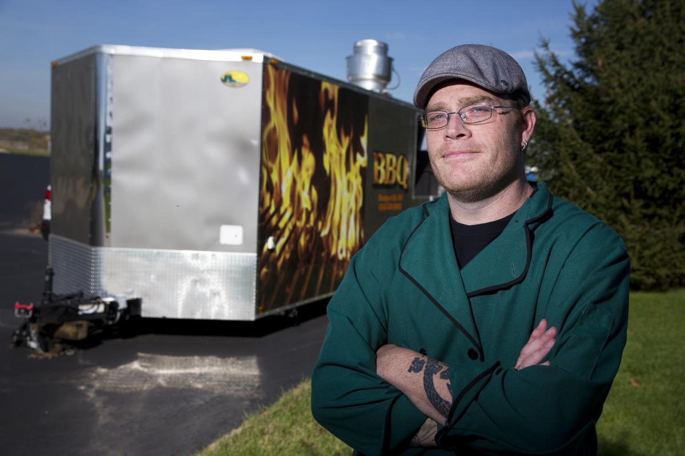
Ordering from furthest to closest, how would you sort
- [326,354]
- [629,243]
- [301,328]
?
[629,243] → [301,328] → [326,354]

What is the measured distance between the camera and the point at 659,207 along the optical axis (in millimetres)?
10719

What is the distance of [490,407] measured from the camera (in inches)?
63.9

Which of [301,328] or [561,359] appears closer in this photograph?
[561,359]

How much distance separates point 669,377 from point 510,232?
481 centimetres

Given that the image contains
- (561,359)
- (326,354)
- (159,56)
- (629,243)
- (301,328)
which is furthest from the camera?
(629,243)

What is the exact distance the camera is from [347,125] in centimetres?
796

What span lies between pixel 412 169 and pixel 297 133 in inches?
126

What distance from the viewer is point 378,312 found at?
6.64 ft

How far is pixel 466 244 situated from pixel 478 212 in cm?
11

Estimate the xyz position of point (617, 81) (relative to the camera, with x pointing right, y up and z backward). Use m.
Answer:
(4.47, 2.38, -10.35)

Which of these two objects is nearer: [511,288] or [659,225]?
[511,288]

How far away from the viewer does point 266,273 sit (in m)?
6.79

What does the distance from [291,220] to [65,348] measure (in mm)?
2693

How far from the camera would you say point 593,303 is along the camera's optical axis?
1723mm

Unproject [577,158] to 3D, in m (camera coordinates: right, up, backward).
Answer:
(4.05, 1.21, -10.98)

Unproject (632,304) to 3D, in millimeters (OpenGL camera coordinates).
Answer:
(4317, -1136, -9484)

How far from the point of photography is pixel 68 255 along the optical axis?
707 centimetres

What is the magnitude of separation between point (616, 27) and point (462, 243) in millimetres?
10555

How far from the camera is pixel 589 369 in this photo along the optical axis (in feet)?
5.32

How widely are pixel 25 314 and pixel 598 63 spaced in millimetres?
9433

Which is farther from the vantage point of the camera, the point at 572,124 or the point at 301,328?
the point at 572,124

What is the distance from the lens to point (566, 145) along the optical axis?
35.8 feet
